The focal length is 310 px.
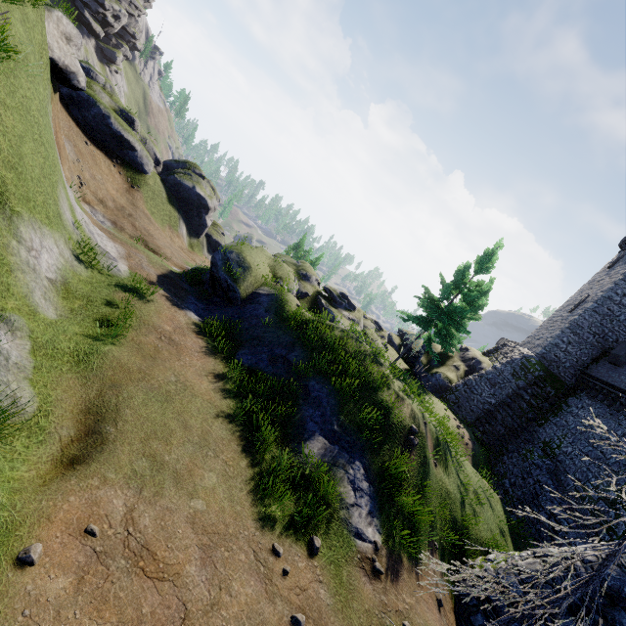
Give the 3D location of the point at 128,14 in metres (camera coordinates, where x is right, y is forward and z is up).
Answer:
(-33.36, 56.62, 54.06)

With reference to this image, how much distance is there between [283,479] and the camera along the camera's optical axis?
8.26 meters

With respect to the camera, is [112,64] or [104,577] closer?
[104,577]

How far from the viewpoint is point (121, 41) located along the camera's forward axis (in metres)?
59.5

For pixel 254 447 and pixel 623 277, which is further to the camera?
pixel 623 277

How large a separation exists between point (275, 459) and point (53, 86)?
19.1 metres

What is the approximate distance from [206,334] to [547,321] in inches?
1347

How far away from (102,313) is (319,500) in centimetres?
867

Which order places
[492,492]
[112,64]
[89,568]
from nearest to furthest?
[89,568] → [492,492] → [112,64]

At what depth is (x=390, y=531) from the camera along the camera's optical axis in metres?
8.25

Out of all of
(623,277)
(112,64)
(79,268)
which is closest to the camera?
(79,268)

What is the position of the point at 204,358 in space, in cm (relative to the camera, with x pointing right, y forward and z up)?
(-384, 1112, -162)

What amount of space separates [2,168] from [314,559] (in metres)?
11.4

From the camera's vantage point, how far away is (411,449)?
10.5m

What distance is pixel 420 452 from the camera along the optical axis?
10758mm

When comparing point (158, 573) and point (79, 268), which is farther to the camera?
point (79, 268)

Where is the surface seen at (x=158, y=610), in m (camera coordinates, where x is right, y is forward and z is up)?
(-2.24, 4.55, -4.33)

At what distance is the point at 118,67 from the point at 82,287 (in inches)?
3058

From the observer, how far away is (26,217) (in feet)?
26.2

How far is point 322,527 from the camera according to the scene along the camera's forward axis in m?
7.55

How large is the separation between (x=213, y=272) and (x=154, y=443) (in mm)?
10334

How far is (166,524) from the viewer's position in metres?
5.62

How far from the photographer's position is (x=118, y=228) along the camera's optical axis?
19.0 metres
